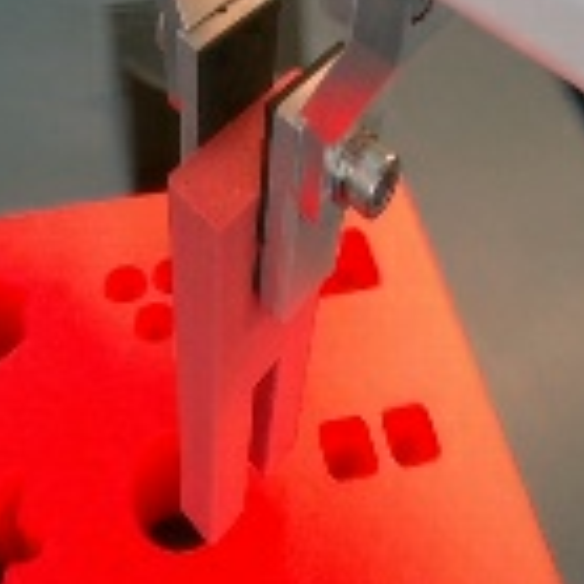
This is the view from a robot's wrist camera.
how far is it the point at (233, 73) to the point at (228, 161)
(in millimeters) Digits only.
13
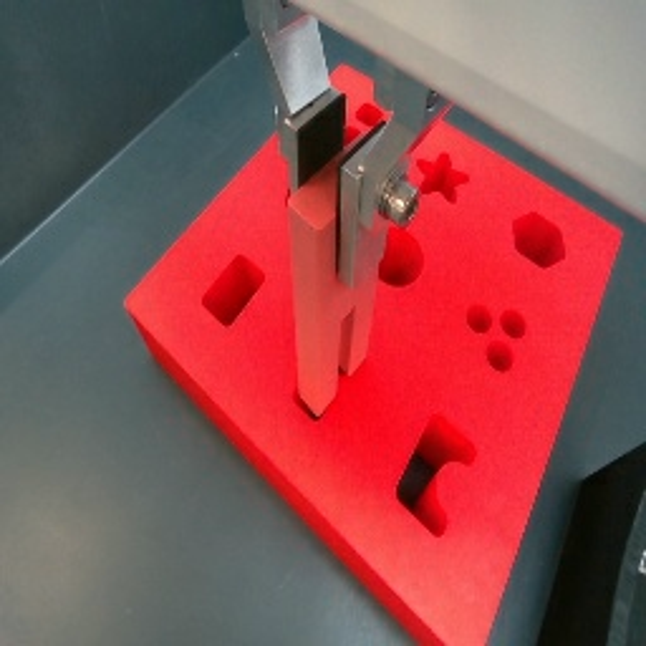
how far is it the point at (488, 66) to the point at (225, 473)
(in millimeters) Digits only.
220
